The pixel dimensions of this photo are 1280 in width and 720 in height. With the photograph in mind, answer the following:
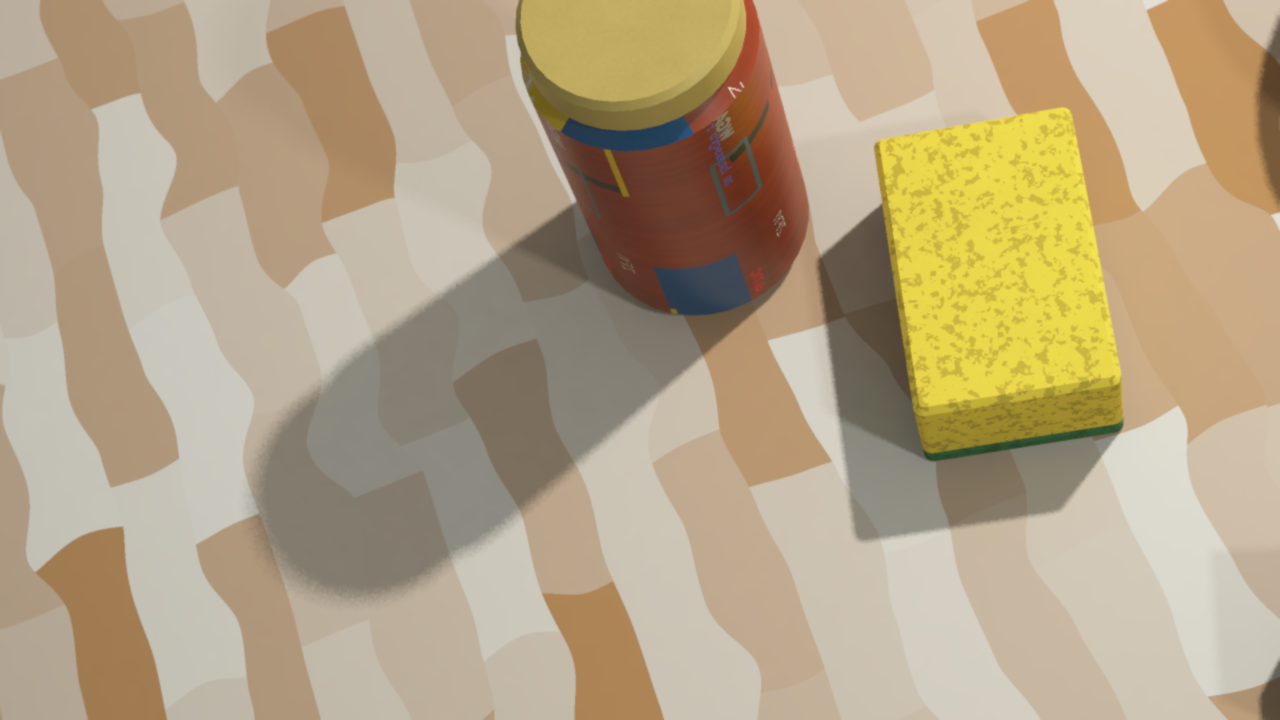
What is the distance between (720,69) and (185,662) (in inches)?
10.33

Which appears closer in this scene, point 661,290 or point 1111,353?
point 1111,353

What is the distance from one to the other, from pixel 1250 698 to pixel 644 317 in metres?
0.225

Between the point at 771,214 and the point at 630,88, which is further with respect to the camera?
the point at 771,214

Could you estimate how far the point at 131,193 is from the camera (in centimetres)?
89.7

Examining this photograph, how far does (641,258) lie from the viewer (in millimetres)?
799

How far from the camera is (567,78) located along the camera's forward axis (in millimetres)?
722

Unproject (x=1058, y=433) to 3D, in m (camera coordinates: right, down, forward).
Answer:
(0.127, 0.022, 0.793)

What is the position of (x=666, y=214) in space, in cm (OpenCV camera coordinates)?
(0.8, -4.3, 76.7)

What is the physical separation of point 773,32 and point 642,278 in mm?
113

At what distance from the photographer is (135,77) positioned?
91.6cm

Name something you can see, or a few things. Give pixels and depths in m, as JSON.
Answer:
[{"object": "sponge", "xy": [999, 285], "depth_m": 0.779}]

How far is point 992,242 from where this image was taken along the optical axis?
2.576ft

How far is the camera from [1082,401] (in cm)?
77.0

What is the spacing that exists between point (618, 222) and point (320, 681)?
0.565ft

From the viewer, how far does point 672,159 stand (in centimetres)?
73.8

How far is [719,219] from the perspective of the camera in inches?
30.59

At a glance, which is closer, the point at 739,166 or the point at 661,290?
the point at 739,166
